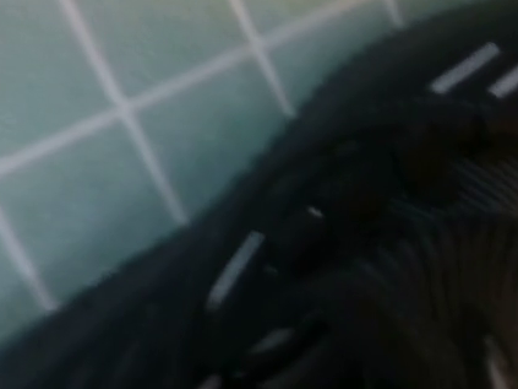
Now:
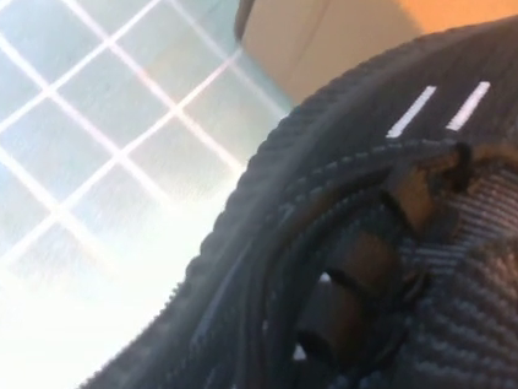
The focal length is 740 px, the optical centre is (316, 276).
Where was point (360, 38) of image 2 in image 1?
out of view
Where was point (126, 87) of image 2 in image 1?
out of view
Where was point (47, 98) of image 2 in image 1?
out of view
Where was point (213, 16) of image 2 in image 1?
out of view
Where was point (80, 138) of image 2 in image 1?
out of view
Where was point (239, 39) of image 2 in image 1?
out of view
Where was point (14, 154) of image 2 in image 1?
out of view
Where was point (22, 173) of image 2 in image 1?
out of view
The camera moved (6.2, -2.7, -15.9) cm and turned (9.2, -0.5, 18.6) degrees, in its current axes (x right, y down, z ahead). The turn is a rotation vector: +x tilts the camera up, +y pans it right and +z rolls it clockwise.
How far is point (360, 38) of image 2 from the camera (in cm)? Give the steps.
Match in image 1: out of view, so can't triangulate
Estimated depth: about 30.1 cm
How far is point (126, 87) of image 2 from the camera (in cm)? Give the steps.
Match in image 1: out of view, so can't triangulate
Estimated depth: about 38.9 cm
